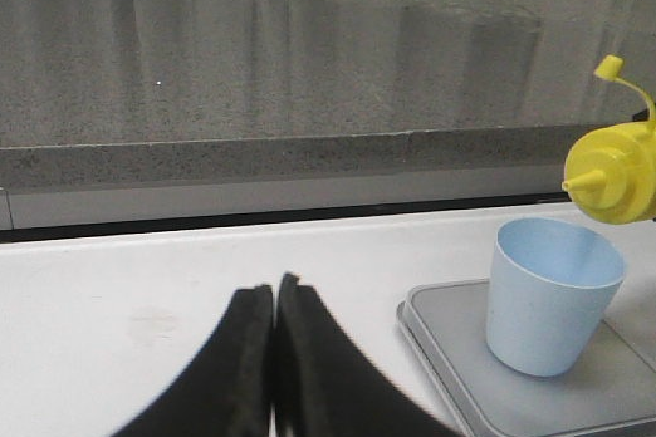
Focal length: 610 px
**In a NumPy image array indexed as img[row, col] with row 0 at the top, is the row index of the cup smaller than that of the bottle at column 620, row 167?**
No.

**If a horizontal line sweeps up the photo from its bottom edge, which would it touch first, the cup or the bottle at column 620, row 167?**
The cup.

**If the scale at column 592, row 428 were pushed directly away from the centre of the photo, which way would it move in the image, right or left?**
Right.

